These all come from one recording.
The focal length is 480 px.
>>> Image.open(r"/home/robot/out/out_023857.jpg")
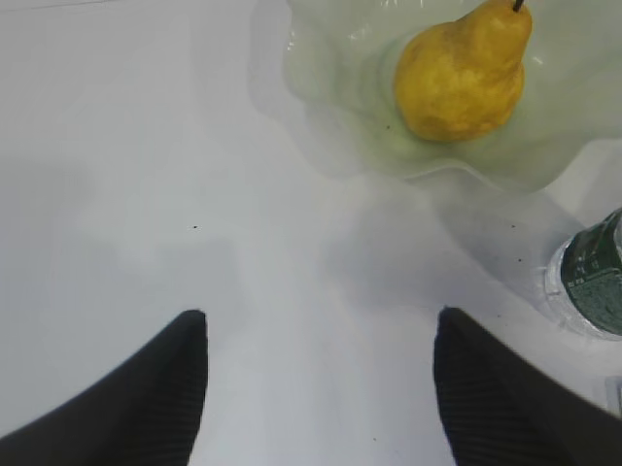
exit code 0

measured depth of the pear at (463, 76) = 26 centimeters
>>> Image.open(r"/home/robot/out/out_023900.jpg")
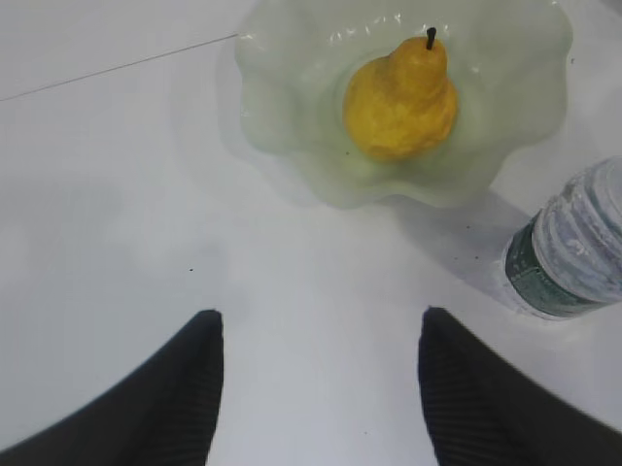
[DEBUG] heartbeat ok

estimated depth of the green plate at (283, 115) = 34 centimeters
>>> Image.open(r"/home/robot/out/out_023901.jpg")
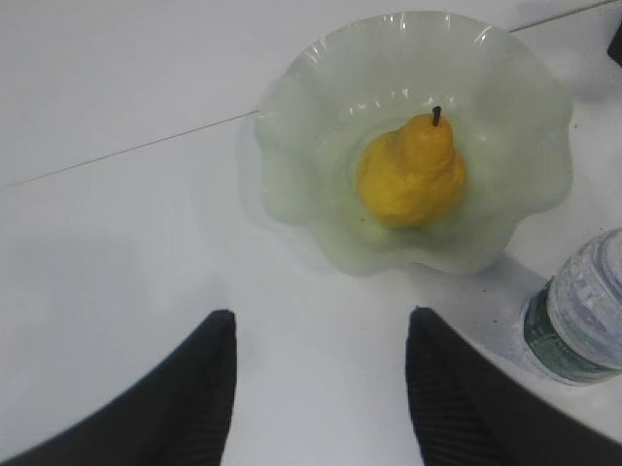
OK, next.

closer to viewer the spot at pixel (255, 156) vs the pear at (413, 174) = the pear at (413, 174)
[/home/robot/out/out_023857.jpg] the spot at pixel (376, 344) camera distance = 27 centimeters
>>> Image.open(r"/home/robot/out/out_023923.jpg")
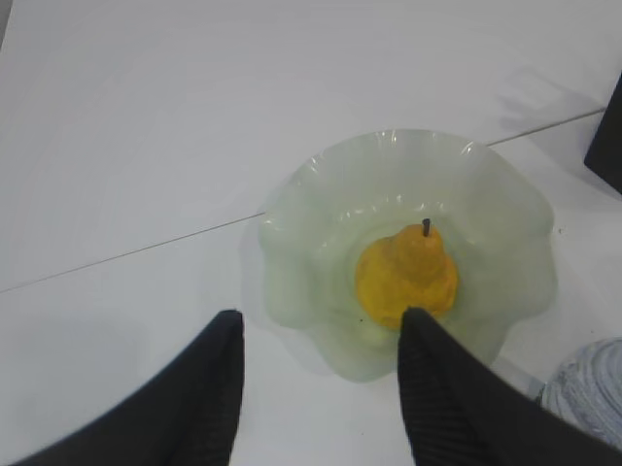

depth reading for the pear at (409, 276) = 32 centimeters
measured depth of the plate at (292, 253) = 40 centimeters
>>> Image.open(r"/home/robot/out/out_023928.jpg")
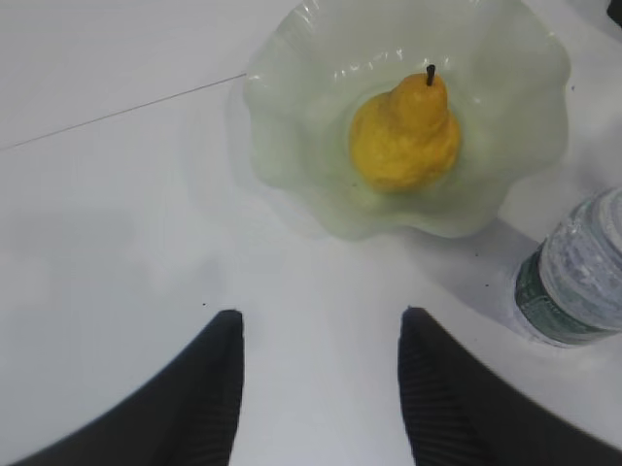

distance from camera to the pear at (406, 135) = 30 centimeters
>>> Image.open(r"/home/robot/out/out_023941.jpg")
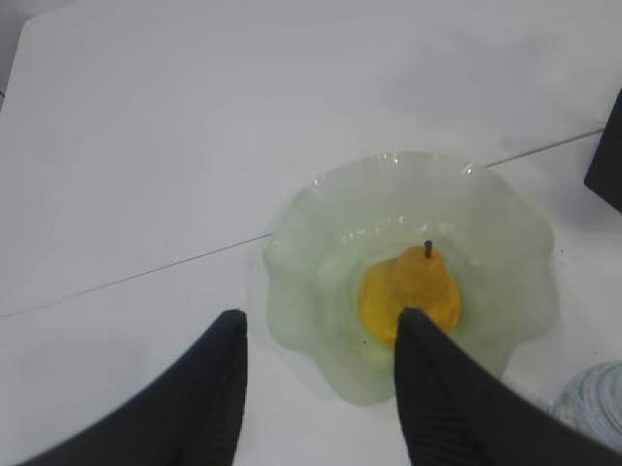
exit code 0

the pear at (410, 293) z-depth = 33 centimeters
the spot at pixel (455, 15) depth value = 63 centimeters
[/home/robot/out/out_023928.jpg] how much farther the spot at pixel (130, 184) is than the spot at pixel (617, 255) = 22 centimeters
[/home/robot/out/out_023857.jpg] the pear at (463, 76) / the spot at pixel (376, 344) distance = 16 centimeters
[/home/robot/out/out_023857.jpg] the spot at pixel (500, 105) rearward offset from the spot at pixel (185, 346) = 17 centimeters
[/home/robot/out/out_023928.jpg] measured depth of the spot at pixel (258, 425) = 31 centimeters
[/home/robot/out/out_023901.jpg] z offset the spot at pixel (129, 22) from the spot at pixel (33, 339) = 14 centimeters
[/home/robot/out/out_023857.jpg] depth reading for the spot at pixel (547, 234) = 29 centimeters
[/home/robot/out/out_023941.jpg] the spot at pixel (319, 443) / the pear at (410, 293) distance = 13 centimeters
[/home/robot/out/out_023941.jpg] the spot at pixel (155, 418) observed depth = 7 centimeters
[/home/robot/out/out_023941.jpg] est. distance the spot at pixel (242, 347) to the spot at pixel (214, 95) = 56 centimeters
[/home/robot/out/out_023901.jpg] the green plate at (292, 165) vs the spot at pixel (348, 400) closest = the spot at pixel (348, 400)
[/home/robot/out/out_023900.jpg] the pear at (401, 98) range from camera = 29 centimeters
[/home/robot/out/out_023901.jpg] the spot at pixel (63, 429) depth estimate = 34 centimeters
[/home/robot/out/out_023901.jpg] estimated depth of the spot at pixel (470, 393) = 8 centimeters
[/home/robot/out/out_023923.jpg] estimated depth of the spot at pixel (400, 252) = 32 centimeters
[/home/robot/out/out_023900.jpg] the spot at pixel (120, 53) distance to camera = 41 centimeters
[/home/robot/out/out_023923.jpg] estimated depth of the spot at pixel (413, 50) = 57 centimeters
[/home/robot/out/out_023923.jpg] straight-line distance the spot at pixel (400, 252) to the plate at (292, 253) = 11 centimeters
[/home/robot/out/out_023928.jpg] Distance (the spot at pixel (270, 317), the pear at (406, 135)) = 16 centimeters
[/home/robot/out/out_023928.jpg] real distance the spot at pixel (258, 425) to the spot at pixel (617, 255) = 23 centimeters
